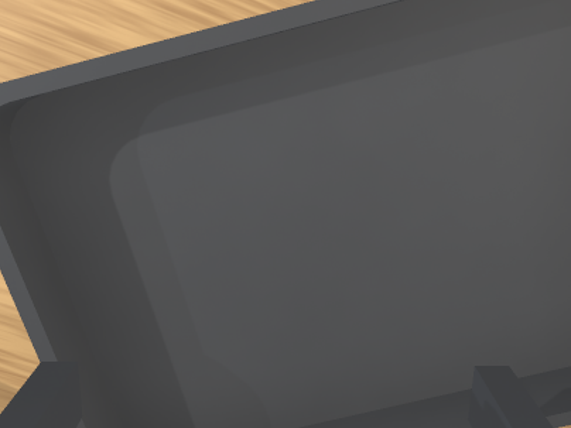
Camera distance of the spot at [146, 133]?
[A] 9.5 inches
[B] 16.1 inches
[A] 9.5 inches
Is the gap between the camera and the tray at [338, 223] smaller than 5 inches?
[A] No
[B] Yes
[A] No
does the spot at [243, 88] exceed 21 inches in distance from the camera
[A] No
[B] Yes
[A] No
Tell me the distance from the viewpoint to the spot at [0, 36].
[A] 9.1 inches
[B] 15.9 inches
[A] 9.1 inches
